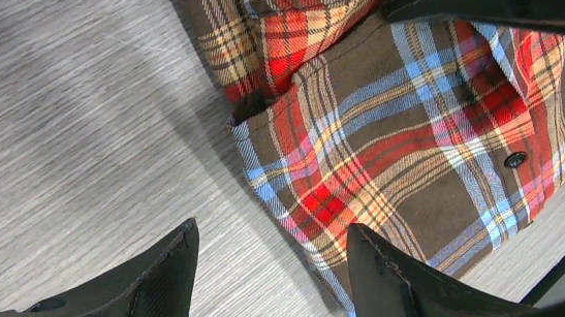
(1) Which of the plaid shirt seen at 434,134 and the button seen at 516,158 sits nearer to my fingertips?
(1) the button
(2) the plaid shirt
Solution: (2) the plaid shirt
